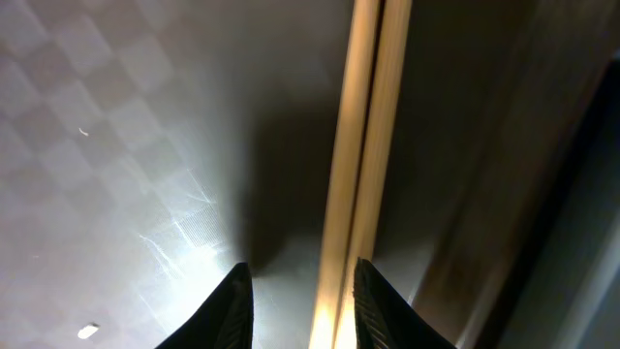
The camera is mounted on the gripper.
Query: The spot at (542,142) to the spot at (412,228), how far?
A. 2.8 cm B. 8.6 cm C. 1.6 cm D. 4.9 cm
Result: D
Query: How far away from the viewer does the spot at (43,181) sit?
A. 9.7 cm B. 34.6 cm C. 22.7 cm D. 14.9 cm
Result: A
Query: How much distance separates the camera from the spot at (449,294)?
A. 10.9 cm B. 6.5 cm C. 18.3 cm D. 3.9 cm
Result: A
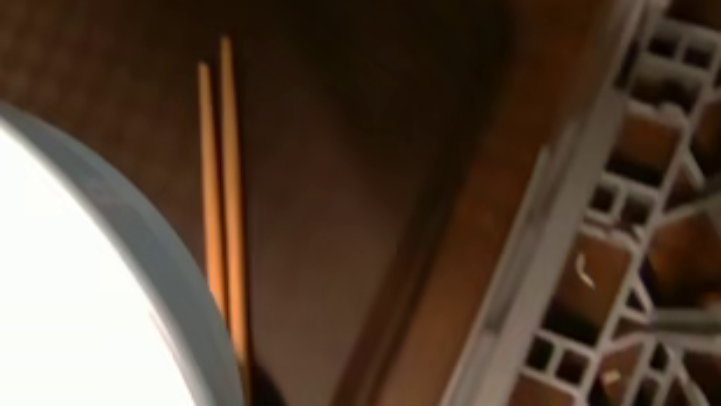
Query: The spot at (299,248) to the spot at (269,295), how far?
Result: 2.5 cm
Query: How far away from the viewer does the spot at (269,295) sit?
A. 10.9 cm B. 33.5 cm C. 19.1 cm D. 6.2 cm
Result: B
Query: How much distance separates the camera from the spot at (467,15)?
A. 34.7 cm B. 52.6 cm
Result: A
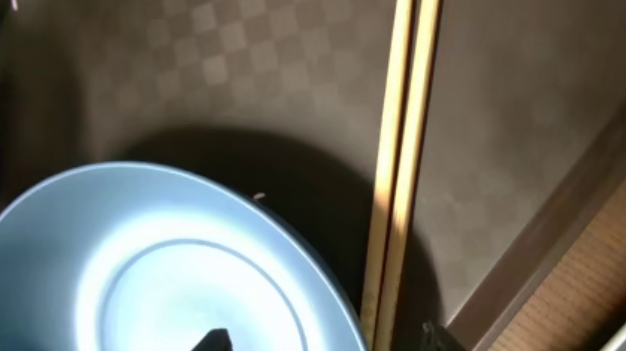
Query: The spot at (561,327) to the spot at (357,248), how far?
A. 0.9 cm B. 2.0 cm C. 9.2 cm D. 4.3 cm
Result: C
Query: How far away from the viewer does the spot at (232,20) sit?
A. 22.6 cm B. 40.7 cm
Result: A
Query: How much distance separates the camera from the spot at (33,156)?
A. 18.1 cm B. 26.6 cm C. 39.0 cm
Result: B
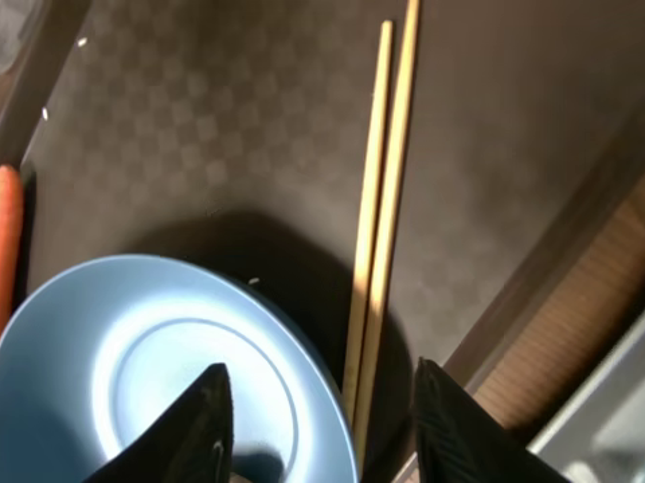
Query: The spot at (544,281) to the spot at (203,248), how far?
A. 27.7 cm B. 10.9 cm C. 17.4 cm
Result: C
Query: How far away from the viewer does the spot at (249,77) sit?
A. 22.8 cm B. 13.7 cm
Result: A
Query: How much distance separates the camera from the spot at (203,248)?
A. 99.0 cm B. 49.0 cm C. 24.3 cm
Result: C
